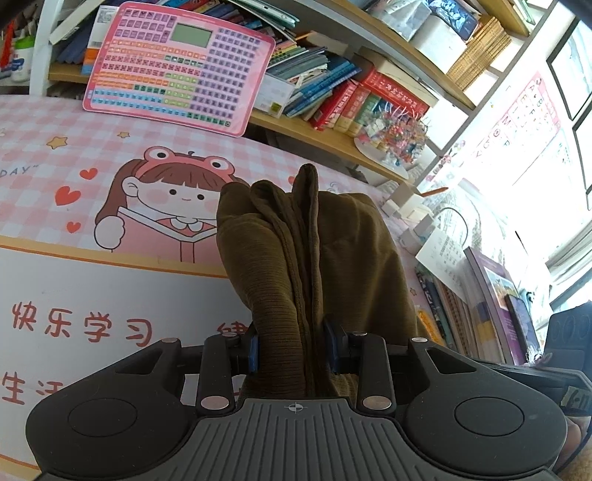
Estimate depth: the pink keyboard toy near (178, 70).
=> It's roughly 35.9 centimetres from the lens.
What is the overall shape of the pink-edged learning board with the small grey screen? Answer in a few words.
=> Rectangle with rounded corners
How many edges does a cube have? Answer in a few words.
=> Twelve edges
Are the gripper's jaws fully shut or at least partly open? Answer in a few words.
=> Partly open
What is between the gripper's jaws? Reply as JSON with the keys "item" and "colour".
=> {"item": "folded cloth", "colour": "brown"}
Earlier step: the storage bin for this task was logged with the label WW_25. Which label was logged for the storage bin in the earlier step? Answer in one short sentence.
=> The storage bin was logged with the label WW_25.
